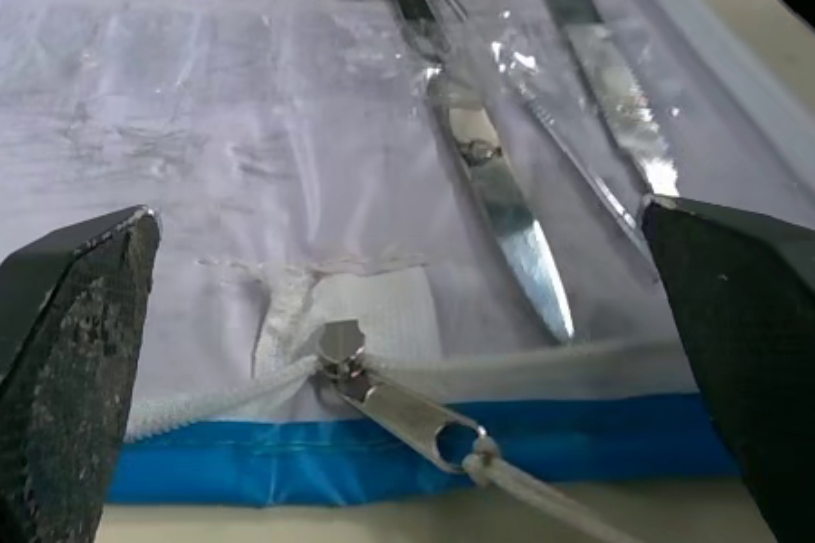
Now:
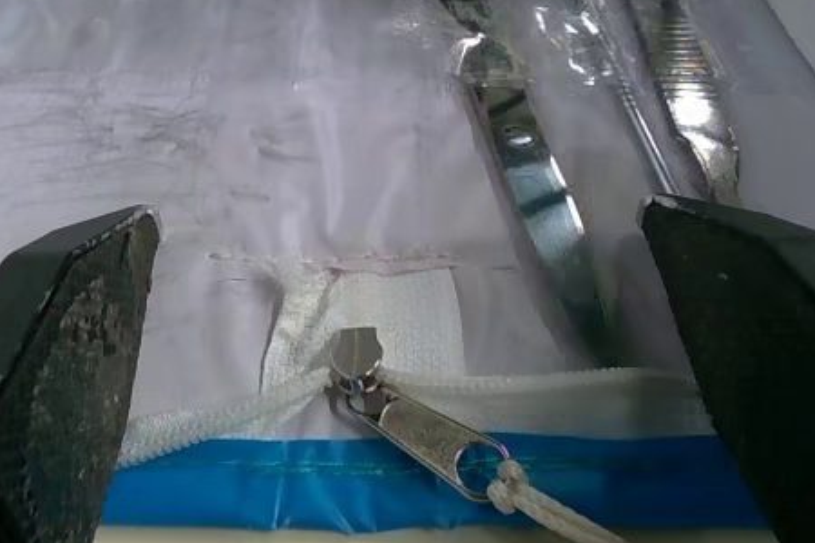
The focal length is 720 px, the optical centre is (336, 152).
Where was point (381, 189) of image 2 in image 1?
[356, 199]
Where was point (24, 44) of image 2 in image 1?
[12, 74]
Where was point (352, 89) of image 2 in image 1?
[326, 114]
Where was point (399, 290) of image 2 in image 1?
[377, 285]
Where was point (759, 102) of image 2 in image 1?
[688, 126]
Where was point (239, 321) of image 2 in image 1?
[229, 315]
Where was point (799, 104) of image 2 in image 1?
[722, 128]
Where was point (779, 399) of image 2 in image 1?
on the gripper
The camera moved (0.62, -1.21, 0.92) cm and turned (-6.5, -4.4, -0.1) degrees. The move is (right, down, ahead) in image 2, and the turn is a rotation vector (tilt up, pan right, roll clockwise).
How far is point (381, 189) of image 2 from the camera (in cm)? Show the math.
In image 1: (356, 199)
Lens distortion: small
With the camera's turn undone = (356, 199) rotated by (6.5, 4.4, 0.1) degrees = (412, 117)
Parallax in y = 117 − 189 = -72 px
Pixels from centre = 117 − 152 = -35 px
Depth = (focal length × move down − pixels from centre × move ahead) ÷ parallax = (720 × (-1.21) − (-35) × 0.92) ÷ (-72) = (-871.2 − (-32.2)) ÷ (-72) = -839 ÷ (-72) = 11.7 cm
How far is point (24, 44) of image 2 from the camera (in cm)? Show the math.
In image 1: (12, 74)
Lens distortion: small
With the camera's turn undone = (12, 74) rotated by (6.5, 4.4, 0.1) degrees = (71, -7)
Parallax in y = -7 − 44 = -51 px
Pixels from centre = -7 − 152 = -159 px
Depth = (focal length × move down − pixels from centre × move ahead) ÷ parallax = (720 × (-1.21) − (-159) × 0.92) ÷ (-51) = (-871.2 − (-146.28)) ÷ (-51) = -724.92 ÷ (-51) = 14.2 cm
